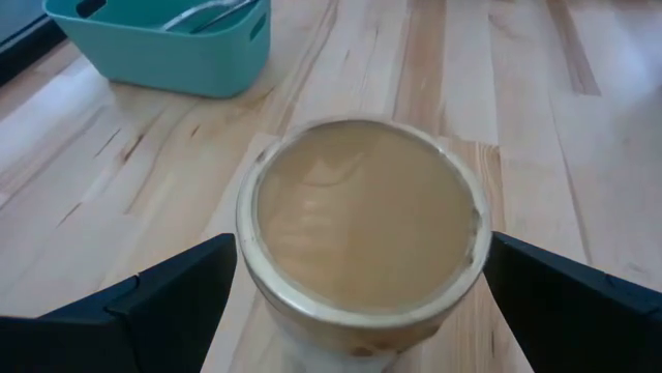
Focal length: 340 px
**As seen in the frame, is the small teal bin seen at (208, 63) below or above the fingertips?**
Above

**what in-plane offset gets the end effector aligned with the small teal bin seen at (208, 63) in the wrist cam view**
Left by 9.8 cm and up by 5.8 cm

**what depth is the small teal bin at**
~23.4 cm

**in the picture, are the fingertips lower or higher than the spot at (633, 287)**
Higher

